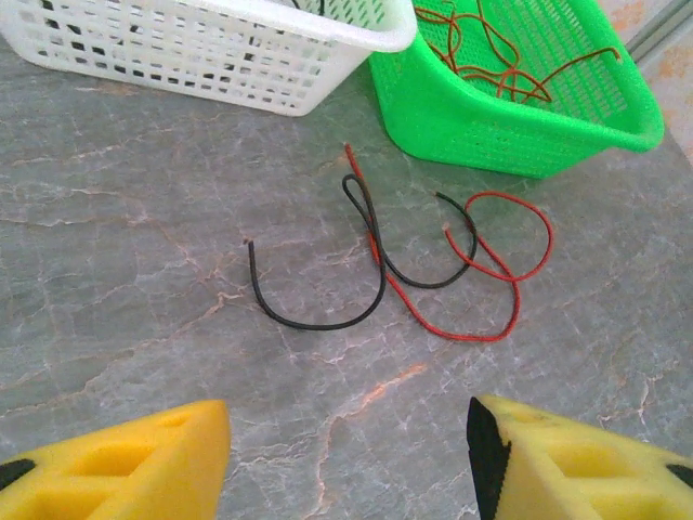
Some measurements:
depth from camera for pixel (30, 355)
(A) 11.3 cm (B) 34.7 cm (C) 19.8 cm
C
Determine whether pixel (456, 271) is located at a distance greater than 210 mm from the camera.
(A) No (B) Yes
B
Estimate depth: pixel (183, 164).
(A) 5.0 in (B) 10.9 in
B
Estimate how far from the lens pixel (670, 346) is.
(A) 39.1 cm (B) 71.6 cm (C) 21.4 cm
A
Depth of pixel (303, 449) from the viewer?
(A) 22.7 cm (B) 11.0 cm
A
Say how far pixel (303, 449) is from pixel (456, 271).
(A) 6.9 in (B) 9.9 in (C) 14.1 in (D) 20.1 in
A
